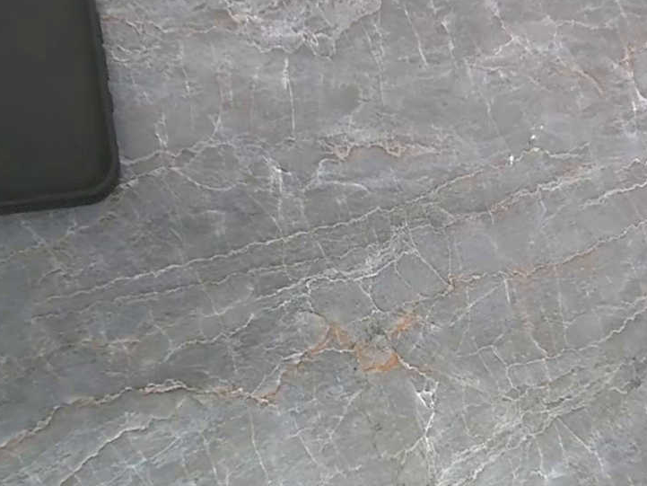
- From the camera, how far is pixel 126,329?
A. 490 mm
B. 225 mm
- B
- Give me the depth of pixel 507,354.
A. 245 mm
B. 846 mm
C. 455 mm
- A
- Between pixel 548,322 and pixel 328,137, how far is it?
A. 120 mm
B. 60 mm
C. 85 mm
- A
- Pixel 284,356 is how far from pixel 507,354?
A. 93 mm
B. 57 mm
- A
